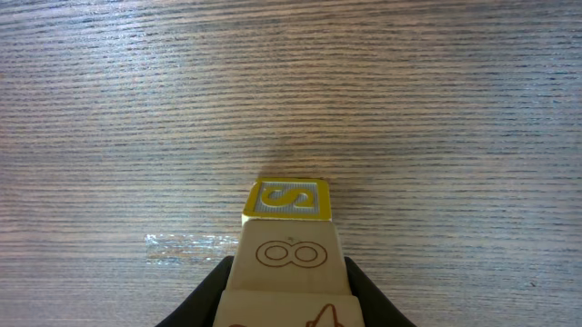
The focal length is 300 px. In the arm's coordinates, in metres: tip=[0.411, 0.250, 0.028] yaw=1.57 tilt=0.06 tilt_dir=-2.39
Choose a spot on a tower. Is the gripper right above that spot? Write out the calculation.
Tower: pixel (290, 259)
Where the gripper would land: (291, 209)
Offset right in the picture ≈ 0.001 m
Offset up in the picture ≈ 0.014 m, ignoring height (the point only appears below the landing spot because of the viewpoint)
Picture right, in the arm's axes = (cos(yaw), sin(yaw)) = (cos(1.57), sin(1.57)) = (0.001, 1.000)
Picture up, in the arm's axes = (-sin(yaw), cos(yaw)) = (-1.000, 0.001)
Move = offset right · picture right + offset up · picture up = 0.001 · (0.001, 1.000) + 0.014 · (-1.000, 0.001) = (-0.014, 0.001) m
Goal = tip + move = (0.411, 0.250) + (-0.014, 0.001) = (0.397, 0.251) m
Distance to move = √((-0.014)² + 0.001²) = 0.014 m
Lined up (within 0.02 m)? 0.014 < 0.02, so yes
